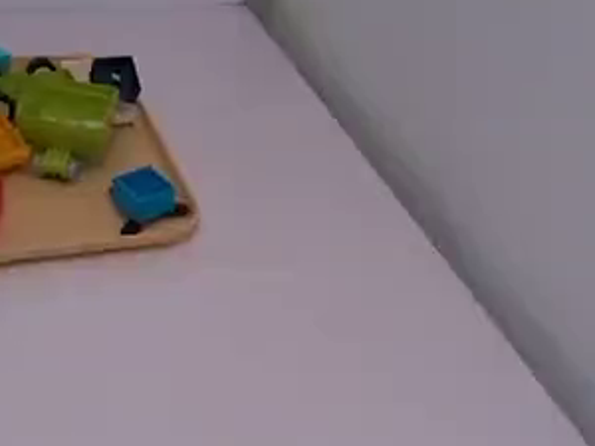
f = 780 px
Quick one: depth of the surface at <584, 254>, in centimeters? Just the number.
50.5
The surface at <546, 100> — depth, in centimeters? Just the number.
52.7
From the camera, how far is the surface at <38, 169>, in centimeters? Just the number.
55.4
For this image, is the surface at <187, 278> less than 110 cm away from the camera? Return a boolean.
true
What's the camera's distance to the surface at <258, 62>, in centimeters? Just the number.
78.3
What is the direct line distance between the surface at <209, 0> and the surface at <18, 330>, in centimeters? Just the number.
53.3
